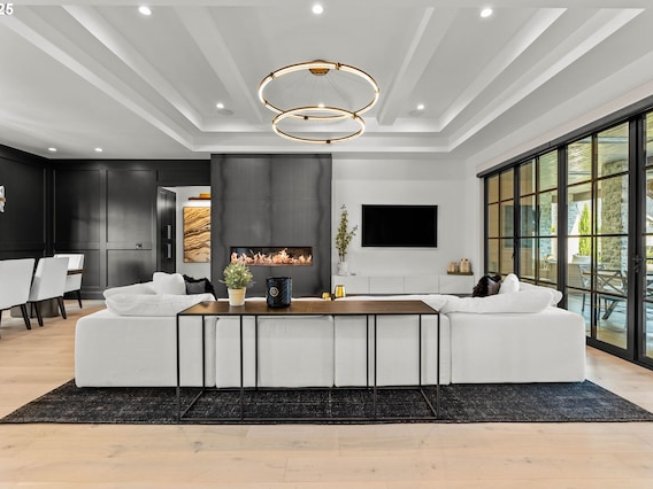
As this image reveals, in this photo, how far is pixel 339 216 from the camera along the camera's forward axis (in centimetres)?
716

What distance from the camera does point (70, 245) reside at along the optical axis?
7.51 meters

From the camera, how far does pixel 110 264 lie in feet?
24.7

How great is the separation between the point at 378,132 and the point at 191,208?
463 cm

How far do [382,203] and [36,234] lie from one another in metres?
6.27

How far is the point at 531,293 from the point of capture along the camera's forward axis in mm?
3034

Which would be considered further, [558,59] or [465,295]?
[465,295]

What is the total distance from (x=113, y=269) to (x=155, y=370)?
536 centimetres

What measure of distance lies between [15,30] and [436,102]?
14.8 ft

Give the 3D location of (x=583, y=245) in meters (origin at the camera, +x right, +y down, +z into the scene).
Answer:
(2.86, 0.01, 4.34)

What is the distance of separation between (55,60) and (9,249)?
14.8ft

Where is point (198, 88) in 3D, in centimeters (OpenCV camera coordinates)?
(-157, -191, 481)

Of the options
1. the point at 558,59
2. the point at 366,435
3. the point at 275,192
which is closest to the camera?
the point at 366,435

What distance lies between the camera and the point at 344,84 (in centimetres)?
474

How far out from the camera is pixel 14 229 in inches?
258

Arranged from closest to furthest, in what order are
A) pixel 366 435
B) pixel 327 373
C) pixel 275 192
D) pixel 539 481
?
pixel 539 481 → pixel 366 435 → pixel 327 373 → pixel 275 192

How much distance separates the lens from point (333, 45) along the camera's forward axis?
12.4ft

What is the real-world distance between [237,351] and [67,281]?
185 inches

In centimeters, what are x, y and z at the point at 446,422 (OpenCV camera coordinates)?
(75, 112, 244)

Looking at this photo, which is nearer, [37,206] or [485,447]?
[485,447]

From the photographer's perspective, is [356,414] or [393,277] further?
[393,277]

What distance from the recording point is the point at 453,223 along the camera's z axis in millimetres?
7232

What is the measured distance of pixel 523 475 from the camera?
1911 millimetres
